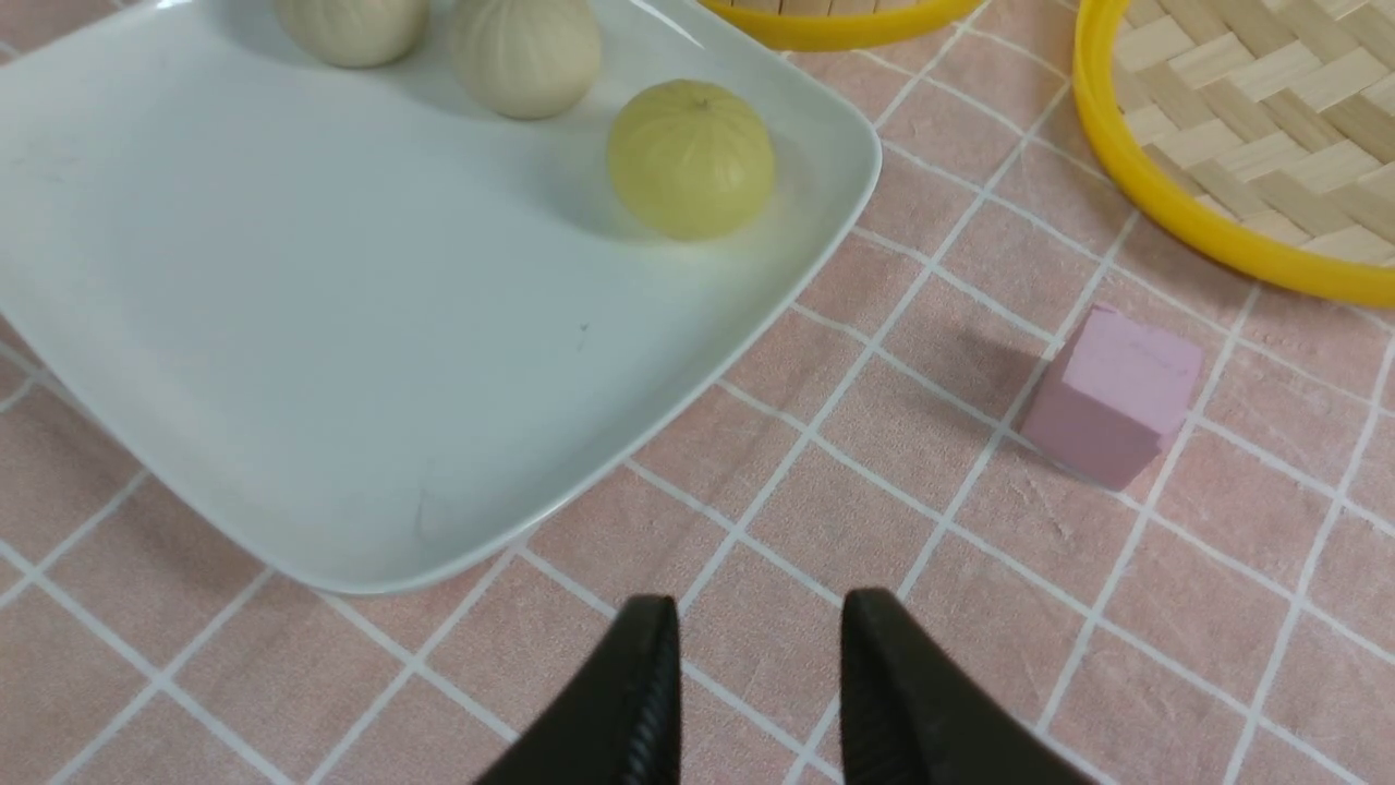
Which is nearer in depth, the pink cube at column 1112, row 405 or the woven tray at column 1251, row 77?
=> the pink cube
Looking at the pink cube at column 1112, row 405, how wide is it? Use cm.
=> about 3.8 centimetres
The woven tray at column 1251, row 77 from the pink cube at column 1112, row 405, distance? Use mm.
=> about 188 millimetres
